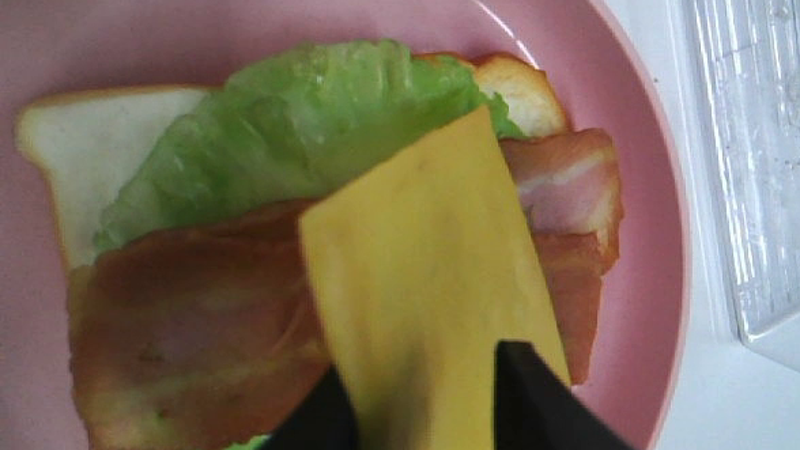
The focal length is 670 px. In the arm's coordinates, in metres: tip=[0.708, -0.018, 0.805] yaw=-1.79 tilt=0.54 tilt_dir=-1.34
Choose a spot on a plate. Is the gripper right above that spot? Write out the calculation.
Plate: at (113, 0)
Where the gripper would land: (432, 391)
Error right in the image ≈ -0.044 m
Error up in the image ≈ 0.072 m
Image right, in the arm's axes = (cos(yaw), sin(yaw)) = (cos(-1.79), sin(-1.79)) = (-0.217, -0.976)
Image up, in the arm's axes = (-sin(yaw), cos(yaw)) = (0.976, -0.217)
Move = error right × image right + error up × image up = -0.044 × (-0.217, -0.976) + 0.072 × (0.976, -0.217) = (0.080, 0.027) m
Goal = tip + move = (0.708, -0.018) + (0.080, 0.027) = (0.788, 0.009) m
Distance to move = √(0.080² + 0.027²) = 0.084 m
Lined up (within 0.02 m)? 0.084 ≥ 0.02, so no
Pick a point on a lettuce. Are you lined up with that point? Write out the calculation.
Lettuce: at (309, 116)
Where the gripper would land: (432, 391)
Error right in the image ≈ -0.008 m
Error up in the image ≈ 0.049 m
Image right, in the arm's axes = (cos(yaw), sin(yaw)) = (cos(-1.79), sin(-1.79)) = (-0.217, -0.976)
Image up, in the arm's axes = (-sin(yaw), cos(yaw)) = (0.976, -0.217)
Move = error right × image right + error up × image up = -0.008 × (-0.217, -0.976) + 0.049 × (0.976, -0.217) = (0.050, -0.003) m
Goal = tip + move = (0.708, -0.018) + (0.050, -0.003) = (0.758, -0.021) m
Distance to move = √(0.050² + (-0.003)²) = 0.050 m
Lined up (within 0.02 m)? 0.050 ≥ 0.02, so no
